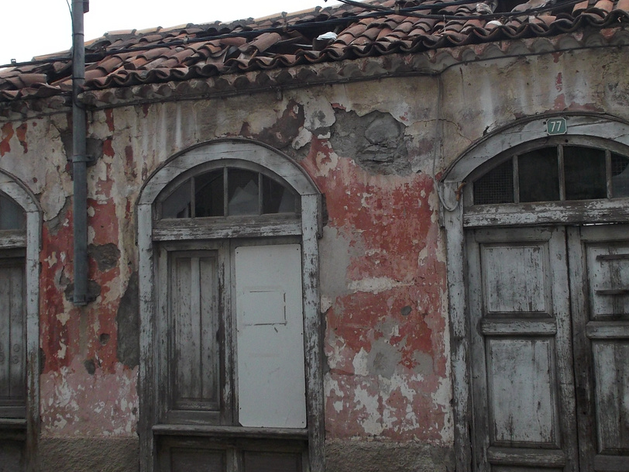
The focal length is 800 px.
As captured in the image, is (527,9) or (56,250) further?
(56,250)

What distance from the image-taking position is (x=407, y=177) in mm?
5485

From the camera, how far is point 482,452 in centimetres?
531

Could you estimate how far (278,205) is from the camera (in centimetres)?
600

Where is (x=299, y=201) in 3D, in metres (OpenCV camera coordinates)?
(-0.11, -0.25, 5.91)

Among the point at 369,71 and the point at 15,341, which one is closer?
the point at 369,71

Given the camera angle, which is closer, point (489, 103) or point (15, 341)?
point (489, 103)

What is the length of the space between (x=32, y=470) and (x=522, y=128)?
4.61m

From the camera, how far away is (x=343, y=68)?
5.49 meters

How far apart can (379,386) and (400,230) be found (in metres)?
1.07

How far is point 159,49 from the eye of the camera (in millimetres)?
7380

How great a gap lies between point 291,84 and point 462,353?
89.1 inches

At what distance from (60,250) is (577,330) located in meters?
4.04

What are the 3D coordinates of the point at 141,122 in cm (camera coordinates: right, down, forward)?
(-135, -89, 633)

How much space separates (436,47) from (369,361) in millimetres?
2194

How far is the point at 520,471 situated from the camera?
5243 mm

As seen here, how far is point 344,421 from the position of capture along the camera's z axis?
5.65m

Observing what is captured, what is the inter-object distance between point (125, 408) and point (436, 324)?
253 cm

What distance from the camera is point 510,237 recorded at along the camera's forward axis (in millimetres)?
5279

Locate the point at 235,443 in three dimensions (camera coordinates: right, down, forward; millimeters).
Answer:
(-572, 1514, 6072)

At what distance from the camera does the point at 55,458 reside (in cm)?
653
